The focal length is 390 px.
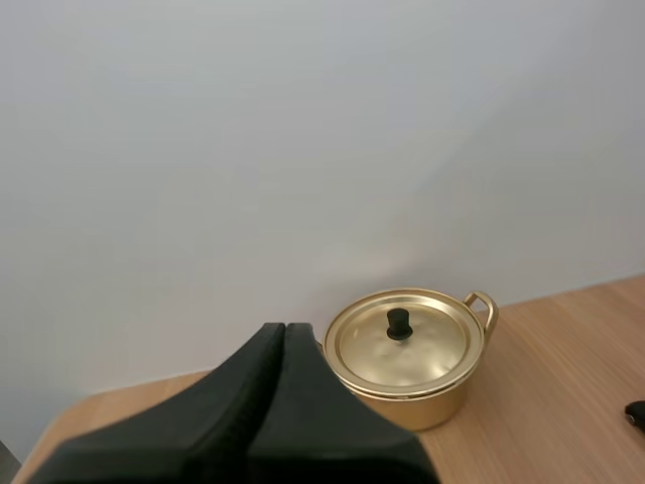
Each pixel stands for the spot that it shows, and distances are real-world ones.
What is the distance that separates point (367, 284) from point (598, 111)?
33.7cm

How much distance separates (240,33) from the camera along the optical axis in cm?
37.0

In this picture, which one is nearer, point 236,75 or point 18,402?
point 236,75

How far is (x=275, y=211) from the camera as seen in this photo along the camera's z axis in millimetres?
451

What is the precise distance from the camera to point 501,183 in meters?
0.469

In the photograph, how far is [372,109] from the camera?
16.30 inches

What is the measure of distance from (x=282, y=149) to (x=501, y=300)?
36.6 cm

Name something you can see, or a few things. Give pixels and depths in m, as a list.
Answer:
- pot [408,357]: 0.389 m

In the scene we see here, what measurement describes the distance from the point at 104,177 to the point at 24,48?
128 mm

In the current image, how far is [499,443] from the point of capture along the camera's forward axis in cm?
37.1

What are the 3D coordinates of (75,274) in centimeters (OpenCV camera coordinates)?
(-29.9, 4.0, 45.6)

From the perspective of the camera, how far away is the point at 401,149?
437 millimetres

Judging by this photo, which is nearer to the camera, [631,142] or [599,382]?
[599,382]

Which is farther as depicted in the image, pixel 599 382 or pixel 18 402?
pixel 18 402

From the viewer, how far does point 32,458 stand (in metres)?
0.457

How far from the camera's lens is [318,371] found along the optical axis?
8.7cm

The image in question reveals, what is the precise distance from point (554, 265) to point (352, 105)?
1.165 feet

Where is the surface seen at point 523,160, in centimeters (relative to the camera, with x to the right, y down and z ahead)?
(22.8, -9.5, 46.0)
